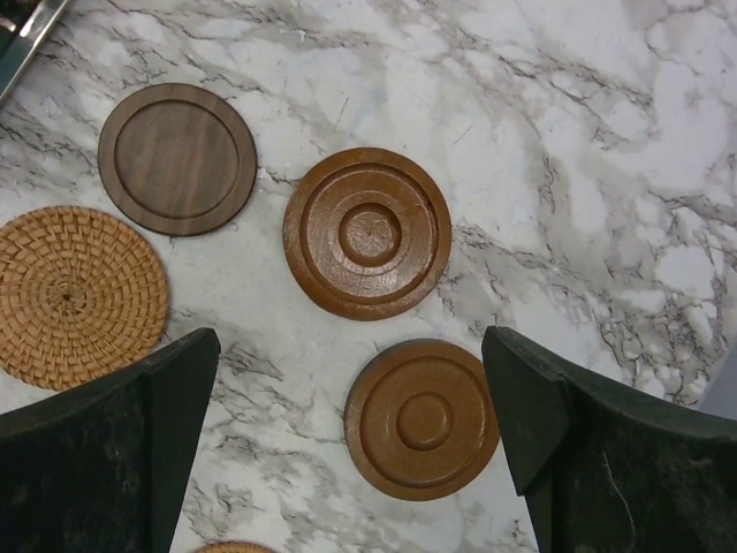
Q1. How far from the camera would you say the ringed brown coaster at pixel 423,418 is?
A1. Roughly 0.308 m

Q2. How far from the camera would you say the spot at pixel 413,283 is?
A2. Roughly 0.299 m

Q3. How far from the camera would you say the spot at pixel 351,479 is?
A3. Roughly 0.306 m

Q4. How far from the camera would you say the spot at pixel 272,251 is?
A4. Roughly 0.287 m

